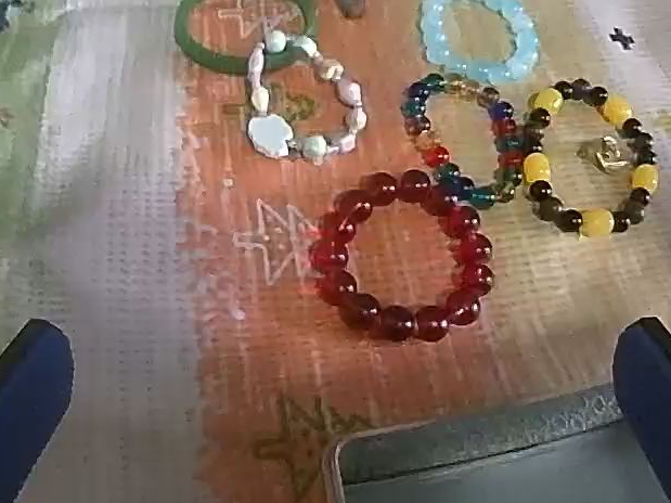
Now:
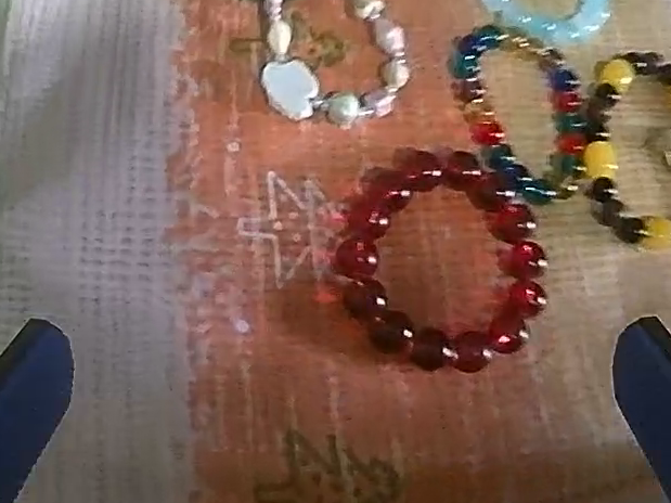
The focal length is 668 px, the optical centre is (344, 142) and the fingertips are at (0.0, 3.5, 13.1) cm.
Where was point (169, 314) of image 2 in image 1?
[181, 308]
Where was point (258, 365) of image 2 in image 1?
[254, 345]
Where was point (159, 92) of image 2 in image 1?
[167, 146]
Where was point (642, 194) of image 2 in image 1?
[578, 193]
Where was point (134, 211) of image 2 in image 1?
[151, 232]
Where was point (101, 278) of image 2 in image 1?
[126, 282]
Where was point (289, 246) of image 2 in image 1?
[275, 253]
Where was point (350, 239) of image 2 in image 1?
[325, 244]
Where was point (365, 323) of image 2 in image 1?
[341, 308]
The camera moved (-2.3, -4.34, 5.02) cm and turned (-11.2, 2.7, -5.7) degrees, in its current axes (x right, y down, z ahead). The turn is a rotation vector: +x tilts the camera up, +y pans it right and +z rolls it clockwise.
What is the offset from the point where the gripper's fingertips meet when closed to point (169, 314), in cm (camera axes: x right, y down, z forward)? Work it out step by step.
Match in image 1: (181, 308)
Lens distortion: small
With the camera's turn undone = (181, 308) rotated by (11.2, -2.7, 5.7) degrees = (143, 157)
Parallax in y = 157 - 314 = -157 px
Pixels from centre = 157 - 142 = 15 px
Depth = (focal length * move down - pixels from centre * move ahead) / parallax = (668 * (-4.34) - 15 * 5.02) / (-157) = (-2899.12 - 75.3) / (-157) = -2974.42 / (-157) = 18.9 cm
Right of the camera ≈ -5.2 cm
Down from the camera ≈ 5.1 cm
Offset = (right, down, depth) - fingertips = (-5.2, 5.1, 18.9) - (0.0, 3.5, 13.1) = (-5.2, 1.6, 5.8) cm
If I closed now, would that point be between the fingertips? no
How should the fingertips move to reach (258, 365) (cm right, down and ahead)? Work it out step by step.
Match in image 1: (254, 345)
Lens distortion: small
With the camera's turn undone = (254, 345) rotated by (11.2, -2.7, 5.7) degrees = (213, 199)
Parallax in y = 199 - 365 = -166 px
Pixels from centre = 199 - 142 = 57 px
Depth = (focal length * move down - pixels from centre * move ahead) / parallax = (668 * (-4.34) - 57 * 5.02) / (-166) = (-2899.12 - 286.14) / (-166) = -3185.26 / (-166) = 19.2 cm
Right of the camera ≈ -2.6 cm
Down from the camera ≈ 6.7 cm
Offset = (right, down, depth) - fingertips = (-2.6, 6.7, 19.2) - (0.0, 3.5, 13.1) = (-2.6, 3.2, 6.1) cm
If I closed now, would that point be between the fingertips? no
